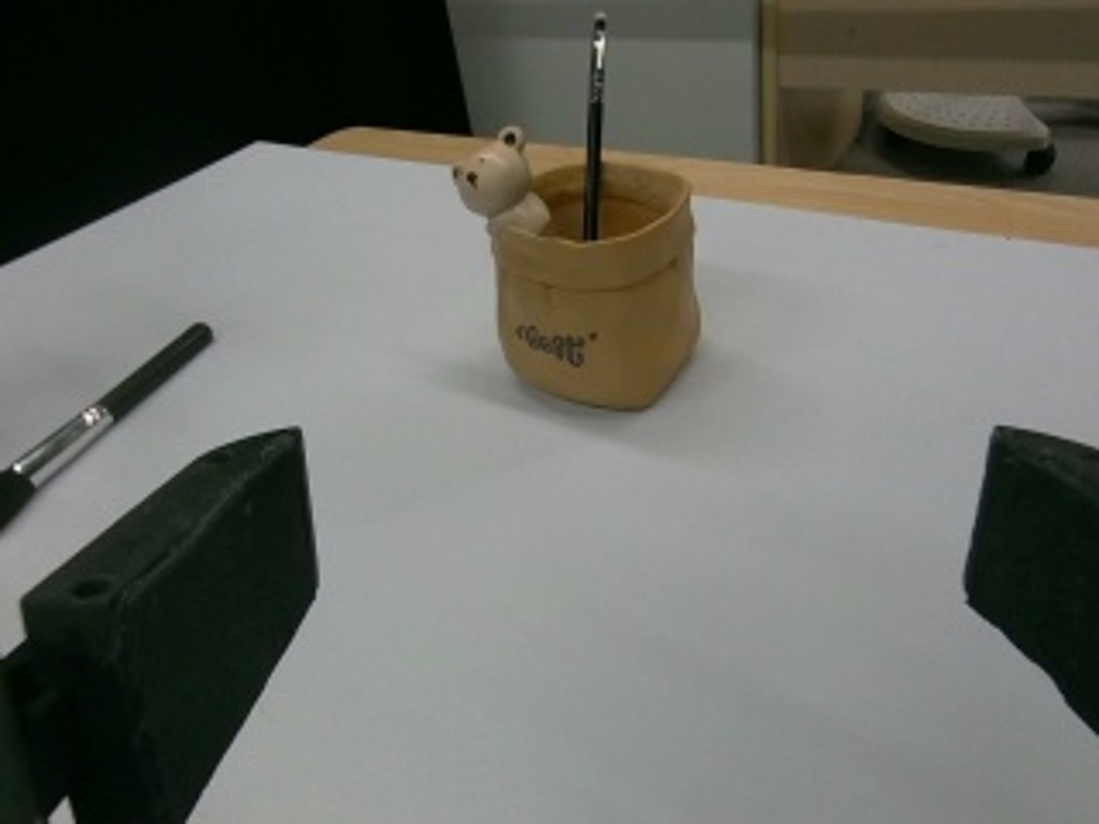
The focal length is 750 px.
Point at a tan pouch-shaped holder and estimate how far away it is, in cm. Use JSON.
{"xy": [595, 300], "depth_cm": 26.7}
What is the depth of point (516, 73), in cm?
163.6
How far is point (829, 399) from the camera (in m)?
0.29
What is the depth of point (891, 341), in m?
0.31
